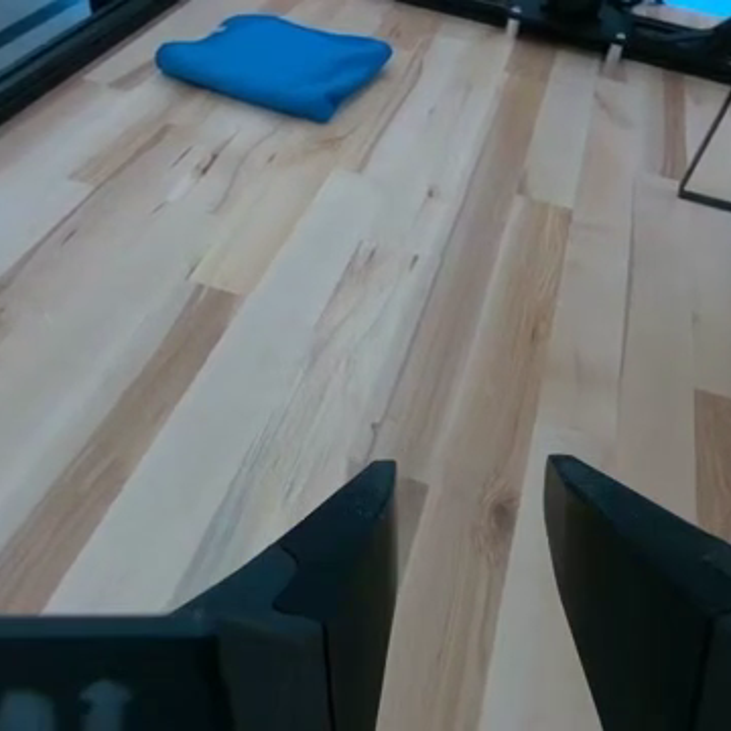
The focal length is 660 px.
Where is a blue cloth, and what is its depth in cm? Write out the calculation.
Location: (291, 68)
Opposite edges: (180, 43), (366, 84)
Span in pixels = sqrt((366 - 180)^2 + (84 - 43)^2) = 190 px
True span ≈ 15.5 cm
Depth = focal length * true span / span in pixels = 660 * 15.5 / 190 = 53.8 cm
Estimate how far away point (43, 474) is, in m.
0.293
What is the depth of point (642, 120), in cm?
59.6
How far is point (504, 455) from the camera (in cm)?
33.7
